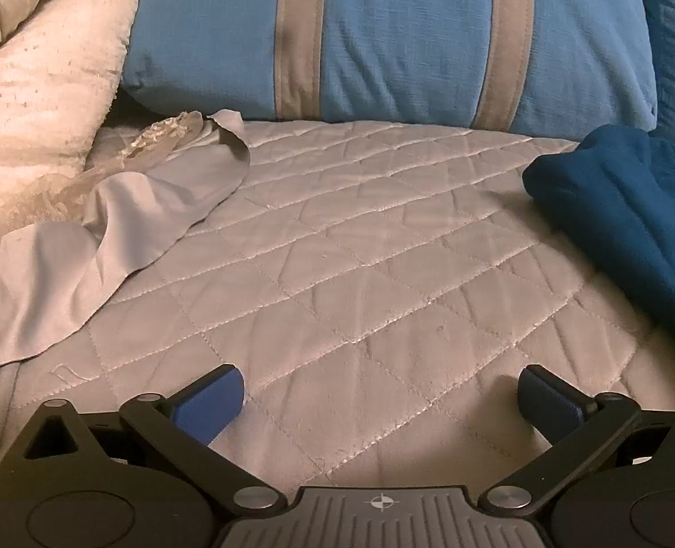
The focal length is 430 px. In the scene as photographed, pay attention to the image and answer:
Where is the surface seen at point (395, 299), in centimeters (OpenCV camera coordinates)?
(2.5, 1.1, 18.3)

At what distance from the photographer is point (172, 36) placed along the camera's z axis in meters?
0.325

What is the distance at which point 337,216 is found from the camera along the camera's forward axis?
0.249m

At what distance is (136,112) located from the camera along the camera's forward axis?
38.4 cm

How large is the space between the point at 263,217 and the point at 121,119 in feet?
0.826

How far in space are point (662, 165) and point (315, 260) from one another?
0.305 m

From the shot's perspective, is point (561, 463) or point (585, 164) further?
point (585, 164)

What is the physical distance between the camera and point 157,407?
0.094m

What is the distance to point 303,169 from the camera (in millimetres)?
312

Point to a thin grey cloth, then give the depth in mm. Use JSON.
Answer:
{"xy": [114, 240], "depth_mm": 189}

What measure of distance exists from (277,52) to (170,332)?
0.287 m

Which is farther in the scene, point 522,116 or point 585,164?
point 522,116

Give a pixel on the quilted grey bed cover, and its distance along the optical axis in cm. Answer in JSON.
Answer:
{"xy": [374, 257], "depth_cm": 21.2}

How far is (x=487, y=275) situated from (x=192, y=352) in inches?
5.40

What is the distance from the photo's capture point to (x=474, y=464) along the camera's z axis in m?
0.113

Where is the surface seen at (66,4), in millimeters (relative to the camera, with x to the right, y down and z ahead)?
(-222, -210, 237)

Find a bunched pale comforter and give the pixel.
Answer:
(22, 61)

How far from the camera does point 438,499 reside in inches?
2.32

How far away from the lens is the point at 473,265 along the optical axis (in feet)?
0.674

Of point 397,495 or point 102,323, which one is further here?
point 102,323
